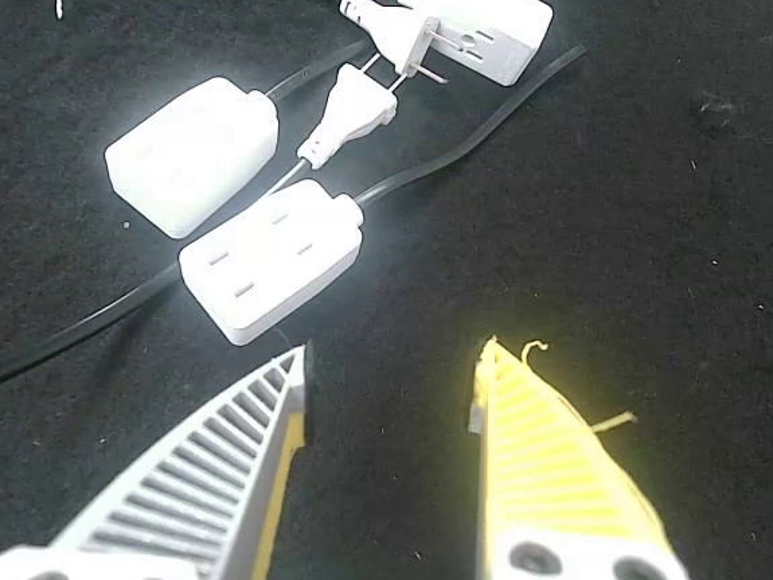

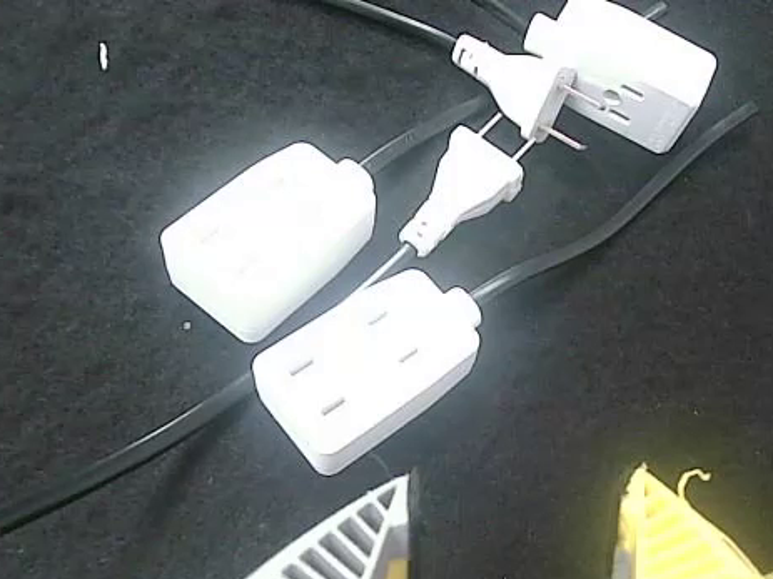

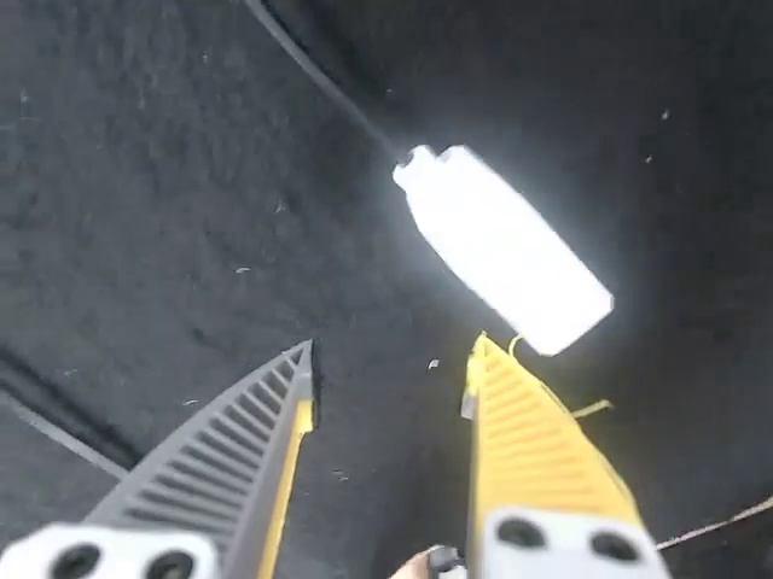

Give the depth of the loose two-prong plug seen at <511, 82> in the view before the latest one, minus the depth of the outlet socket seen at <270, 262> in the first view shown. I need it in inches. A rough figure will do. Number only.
2
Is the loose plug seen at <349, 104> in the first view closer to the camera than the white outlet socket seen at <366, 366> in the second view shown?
nope
